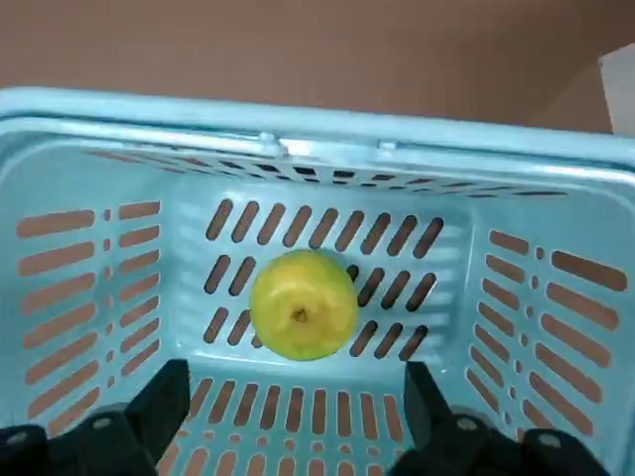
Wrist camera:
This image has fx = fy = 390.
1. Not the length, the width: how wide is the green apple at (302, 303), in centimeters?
7.7
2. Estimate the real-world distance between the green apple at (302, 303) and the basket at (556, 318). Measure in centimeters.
15.5
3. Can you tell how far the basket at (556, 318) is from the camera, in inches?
8.7
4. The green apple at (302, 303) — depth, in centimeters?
26.7
